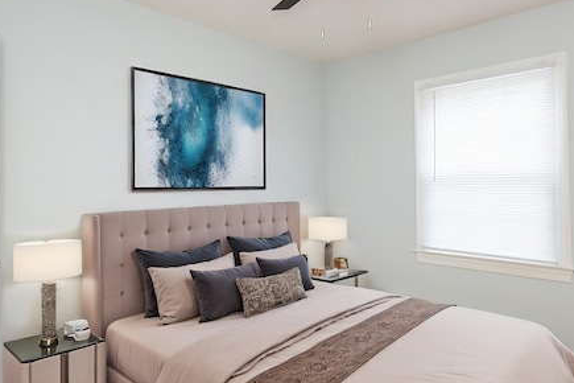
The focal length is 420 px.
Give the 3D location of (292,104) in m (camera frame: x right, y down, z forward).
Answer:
(0.04, -0.89, 4.28)

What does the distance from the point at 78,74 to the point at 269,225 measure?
6.65 ft

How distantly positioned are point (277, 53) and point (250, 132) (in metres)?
0.93

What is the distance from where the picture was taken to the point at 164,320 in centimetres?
253

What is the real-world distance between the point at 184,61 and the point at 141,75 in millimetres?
434

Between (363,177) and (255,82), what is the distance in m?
1.49

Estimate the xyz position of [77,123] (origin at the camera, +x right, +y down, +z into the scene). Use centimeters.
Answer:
(-139, -45, 263)

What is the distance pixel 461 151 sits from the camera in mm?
3820

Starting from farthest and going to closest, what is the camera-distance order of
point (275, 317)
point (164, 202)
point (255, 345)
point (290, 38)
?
point (290, 38), point (164, 202), point (275, 317), point (255, 345)

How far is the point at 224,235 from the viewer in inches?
135

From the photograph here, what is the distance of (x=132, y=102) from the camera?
9.53ft

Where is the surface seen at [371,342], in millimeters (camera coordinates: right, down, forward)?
(414, 753, 2206)

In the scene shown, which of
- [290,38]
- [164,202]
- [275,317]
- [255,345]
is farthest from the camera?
[290,38]

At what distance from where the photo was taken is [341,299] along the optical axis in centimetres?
298

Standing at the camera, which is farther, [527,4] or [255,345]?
[527,4]

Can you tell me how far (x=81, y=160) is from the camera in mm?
2655

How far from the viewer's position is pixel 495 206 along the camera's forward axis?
3.66m

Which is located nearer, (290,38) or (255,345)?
(255,345)

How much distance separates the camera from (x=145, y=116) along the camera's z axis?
297 centimetres

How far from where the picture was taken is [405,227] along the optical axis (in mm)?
4141

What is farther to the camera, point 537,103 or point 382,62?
point 382,62

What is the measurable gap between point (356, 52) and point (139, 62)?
2.26 metres

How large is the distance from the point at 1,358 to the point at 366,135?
3.55 meters
